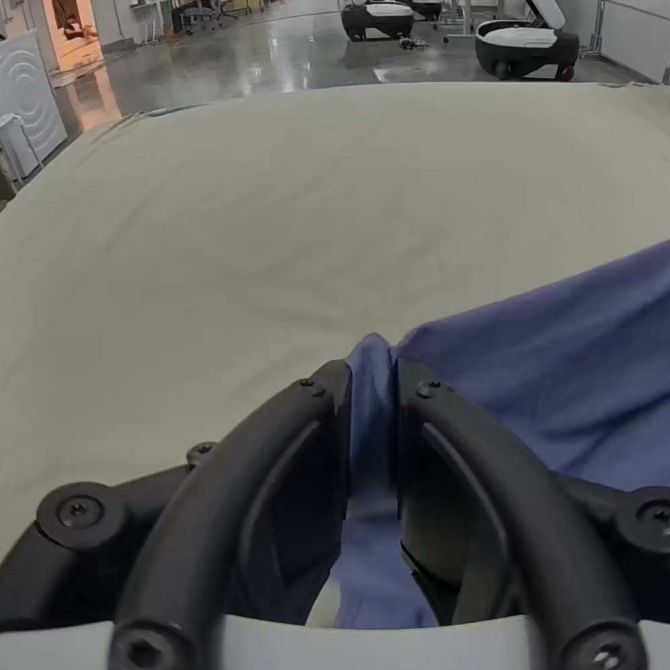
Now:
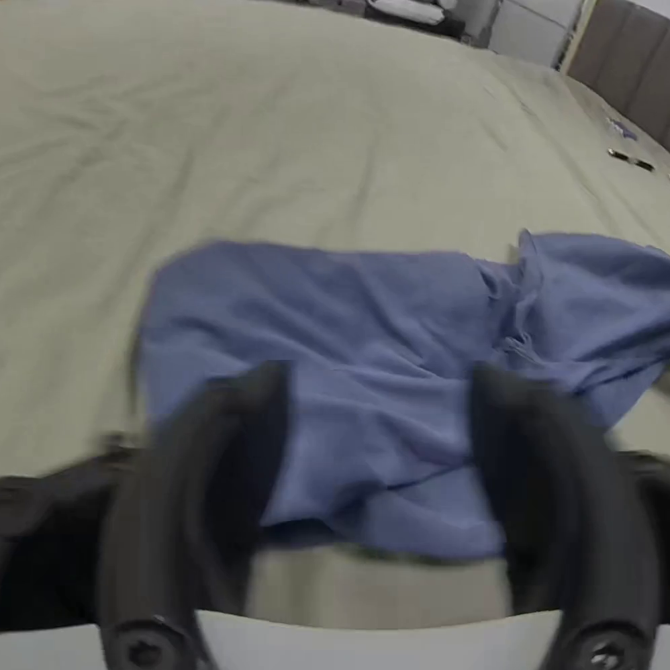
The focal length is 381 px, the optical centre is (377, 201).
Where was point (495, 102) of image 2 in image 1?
out of view
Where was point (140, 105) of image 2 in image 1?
[366, 285]
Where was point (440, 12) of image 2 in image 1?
[552, 34]
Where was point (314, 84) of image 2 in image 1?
[520, 210]
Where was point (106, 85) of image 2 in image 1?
[312, 257]
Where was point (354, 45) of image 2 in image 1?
[523, 131]
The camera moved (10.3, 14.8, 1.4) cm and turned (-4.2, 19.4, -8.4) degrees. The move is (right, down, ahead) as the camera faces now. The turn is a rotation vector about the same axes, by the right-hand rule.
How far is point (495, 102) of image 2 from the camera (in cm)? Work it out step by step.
Match in image 1: out of view, so can't triangulate
Depth ~ 67.4 cm
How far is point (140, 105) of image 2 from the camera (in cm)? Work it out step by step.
Match in image 1: (366, 285)
Lens distortion: too large to triangulate
Depth ~ 34.8 cm
